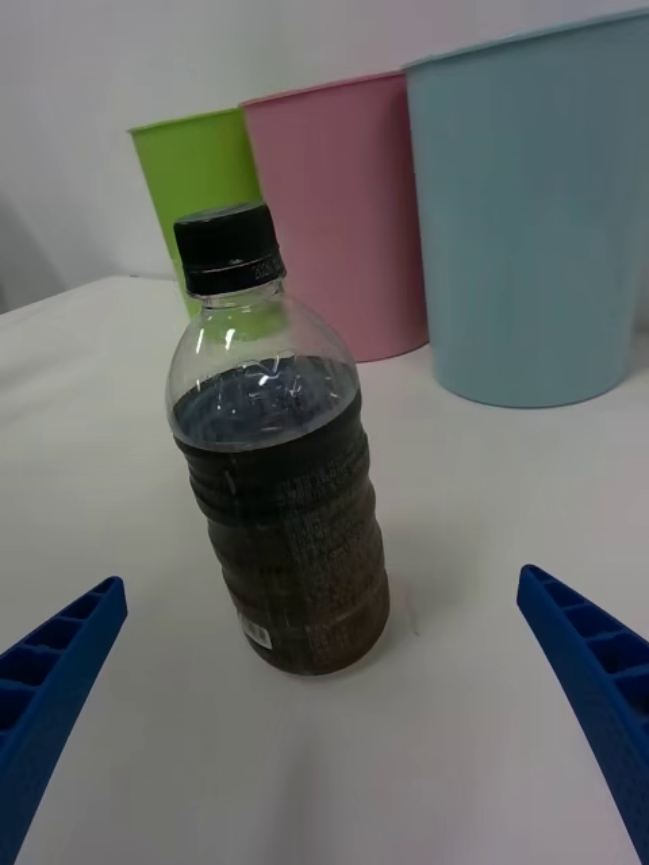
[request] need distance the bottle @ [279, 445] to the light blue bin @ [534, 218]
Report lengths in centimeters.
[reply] 24.0 centimeters
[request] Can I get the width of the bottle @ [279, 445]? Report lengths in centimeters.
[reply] 6.2 centimeters
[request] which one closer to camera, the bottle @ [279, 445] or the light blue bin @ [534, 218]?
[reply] The bottle
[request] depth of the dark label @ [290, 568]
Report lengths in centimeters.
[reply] 19.1 centimeters
